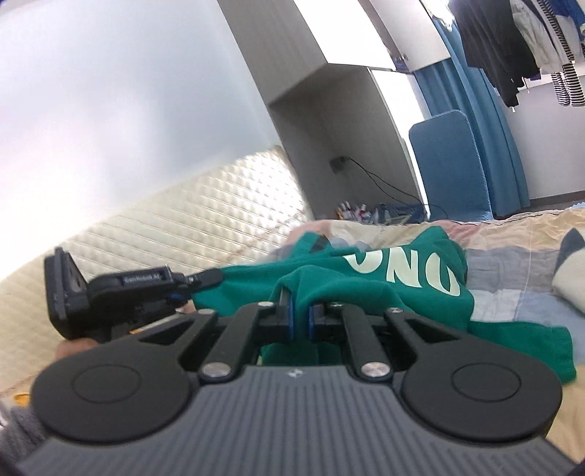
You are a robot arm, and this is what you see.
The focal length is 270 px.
The camera is separated from pixel <232, 121> by 1.3 meters.
From the lens, pixel <256, 250> is about 1.3 meters away.
Between pixel <517, 184> and pixel <195, 96>, the greater distance from the camera belongs to pixel <517, 184>.
The distance from the camera to pixel <228, 199> is 1.2 meters.
For pixel <496, 188> versus pixel <238, 21>, the deeper object is pixel <496, 188>.
As the crow flies, pixel <256, 250> to pixel <496, 188> is 1.8 meters.
